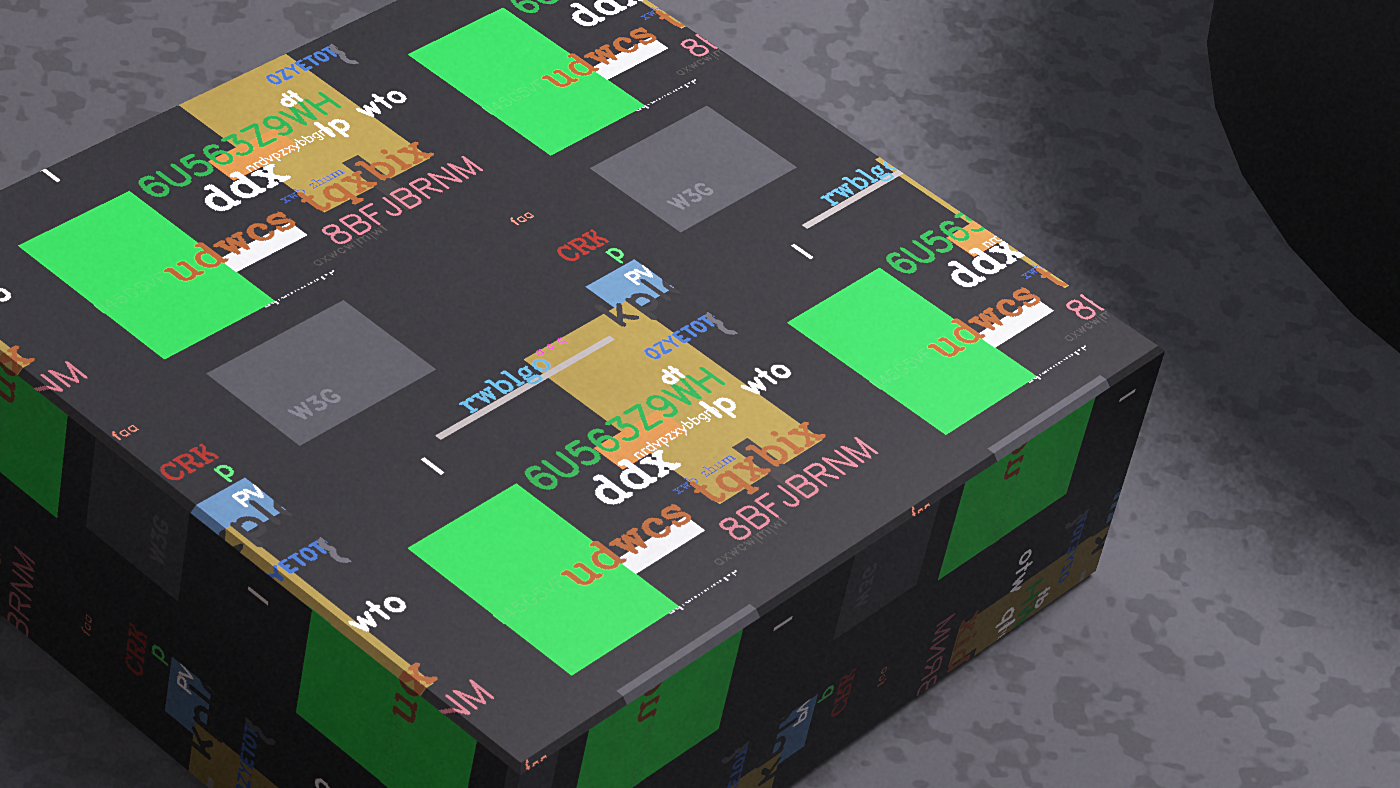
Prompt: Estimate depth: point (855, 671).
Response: Roughly 53.8 cm.

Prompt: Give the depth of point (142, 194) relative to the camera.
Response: Roughly 54.5 cm.

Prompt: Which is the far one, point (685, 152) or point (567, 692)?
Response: Point (685, 152).

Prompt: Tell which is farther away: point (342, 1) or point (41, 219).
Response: Point (342, 1).

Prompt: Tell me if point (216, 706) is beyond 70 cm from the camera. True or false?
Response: False.

